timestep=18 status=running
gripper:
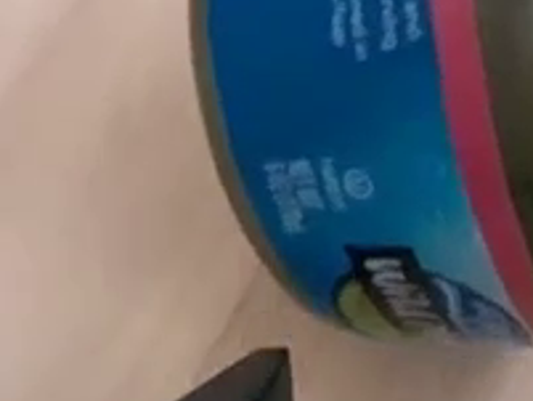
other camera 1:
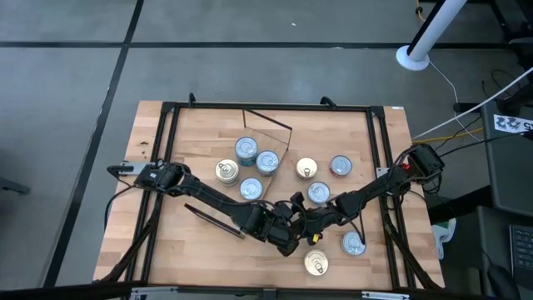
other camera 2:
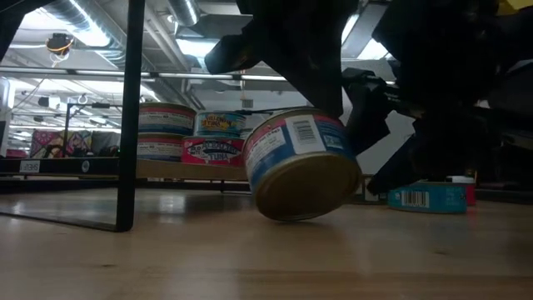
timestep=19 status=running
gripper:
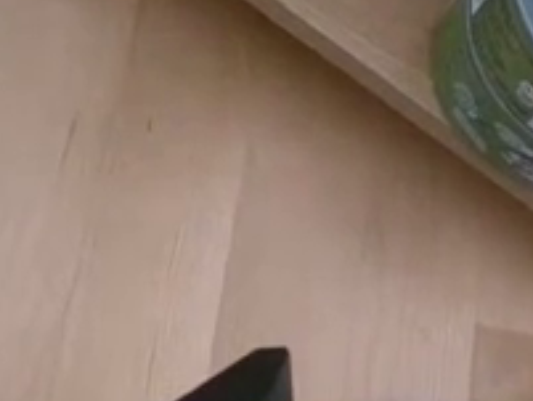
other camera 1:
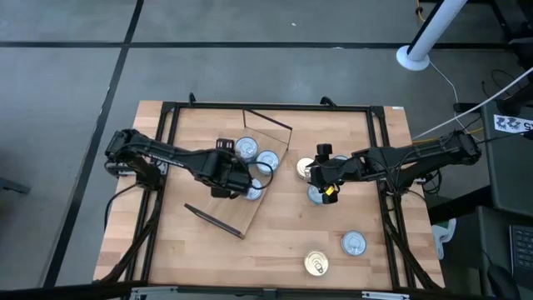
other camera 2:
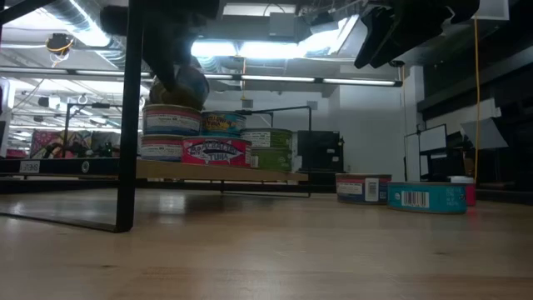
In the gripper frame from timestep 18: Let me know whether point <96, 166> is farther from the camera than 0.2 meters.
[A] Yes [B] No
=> B
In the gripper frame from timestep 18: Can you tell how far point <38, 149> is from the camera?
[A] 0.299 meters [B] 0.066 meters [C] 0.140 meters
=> C
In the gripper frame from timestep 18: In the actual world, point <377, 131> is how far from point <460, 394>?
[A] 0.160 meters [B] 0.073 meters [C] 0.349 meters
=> B
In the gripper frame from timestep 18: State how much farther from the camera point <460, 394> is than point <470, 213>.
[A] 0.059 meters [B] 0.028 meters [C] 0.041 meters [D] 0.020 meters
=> A
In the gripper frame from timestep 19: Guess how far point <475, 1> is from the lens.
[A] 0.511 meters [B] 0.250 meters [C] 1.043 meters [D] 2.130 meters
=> B
